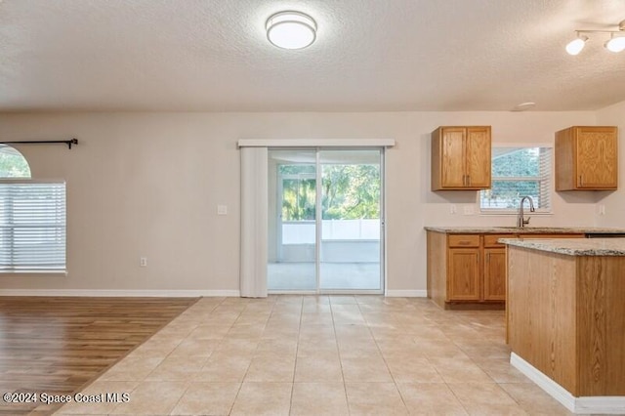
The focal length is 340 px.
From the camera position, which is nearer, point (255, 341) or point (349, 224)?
point (255, 341)

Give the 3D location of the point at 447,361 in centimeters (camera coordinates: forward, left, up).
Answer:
(255, -102, -116)

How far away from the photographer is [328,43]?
2.64 meters

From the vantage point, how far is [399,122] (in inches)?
177

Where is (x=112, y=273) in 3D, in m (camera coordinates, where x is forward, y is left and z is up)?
(4.52, 2.67, -0.88)

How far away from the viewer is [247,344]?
113 inches

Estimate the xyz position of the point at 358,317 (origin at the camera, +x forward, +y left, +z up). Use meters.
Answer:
(3.60, -0.49, -1.17)

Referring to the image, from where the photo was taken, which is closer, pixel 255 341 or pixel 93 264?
pixel 255 341

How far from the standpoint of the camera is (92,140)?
4543mm

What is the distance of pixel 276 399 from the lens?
6.69ft

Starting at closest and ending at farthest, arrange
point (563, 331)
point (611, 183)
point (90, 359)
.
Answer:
point (563, 331) < point (90, 359) < point (611, 183)

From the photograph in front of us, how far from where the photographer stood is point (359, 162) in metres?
4.68

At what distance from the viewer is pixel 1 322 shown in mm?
3459

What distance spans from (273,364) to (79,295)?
346 cm

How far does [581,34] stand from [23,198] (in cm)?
633

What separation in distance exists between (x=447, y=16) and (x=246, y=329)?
3060mm

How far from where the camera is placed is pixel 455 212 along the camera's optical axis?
4.48 metres

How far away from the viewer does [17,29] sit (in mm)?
2451

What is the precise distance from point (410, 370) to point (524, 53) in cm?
271

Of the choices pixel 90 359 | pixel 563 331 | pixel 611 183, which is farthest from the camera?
pixel 611 183

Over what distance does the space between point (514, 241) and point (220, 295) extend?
3.48m

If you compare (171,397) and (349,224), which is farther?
(349,224)

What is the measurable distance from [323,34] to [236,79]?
1.21 m
